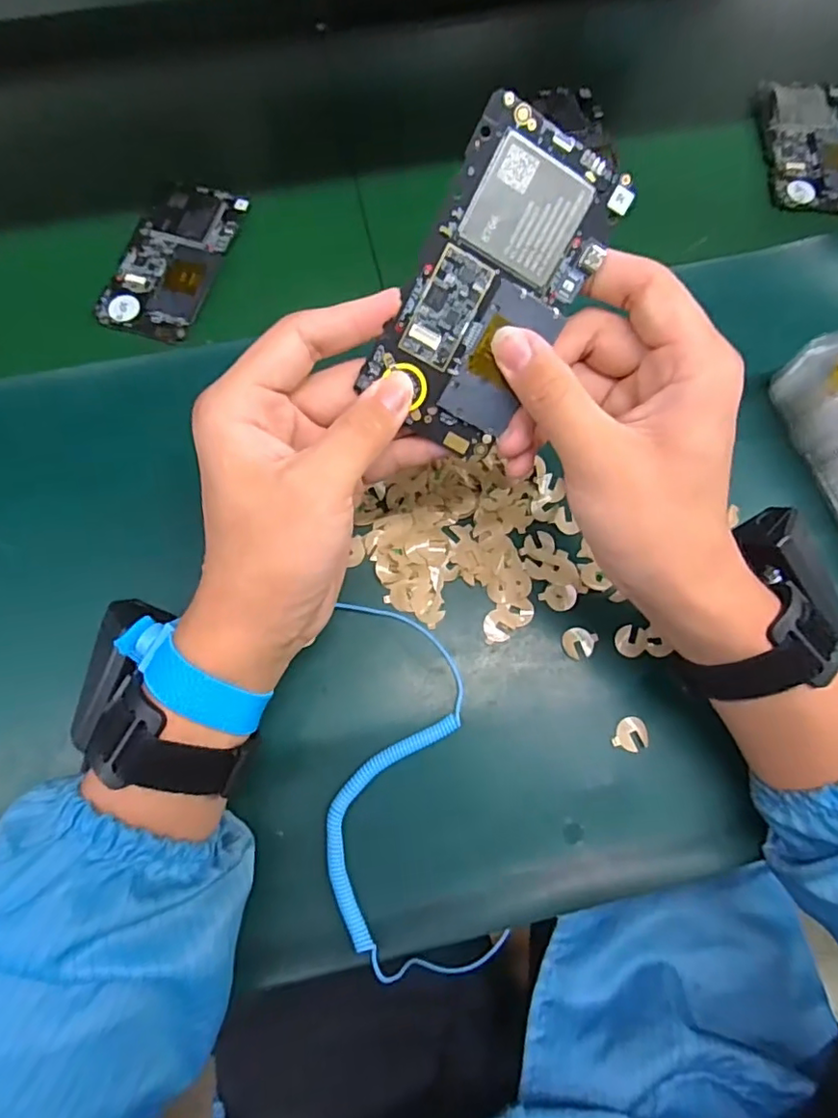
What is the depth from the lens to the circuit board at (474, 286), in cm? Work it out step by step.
Opposite edges: (591, 93), (417, 437)
True size parallel to the image plane ≈ 15.8 cm
Size in the image = √((591 - 417)² + (437 - 93)²) = 386 px
Focal length ≈ 580 px
Depth = focal length · true size / size in the image = 580 · 15.8 / 386 = 23.7 cm
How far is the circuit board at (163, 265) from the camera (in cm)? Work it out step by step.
Opposite edges: (207, 187), (135, 333)
True size parallel to the image plane ≈ 11.1 cm
Size in the image = √((207 - 135)² + (333 - 187)²) = 163 px
Depth = focal length · true size / size in the image = 580 · 11.1 / 163 = 39.5 cm
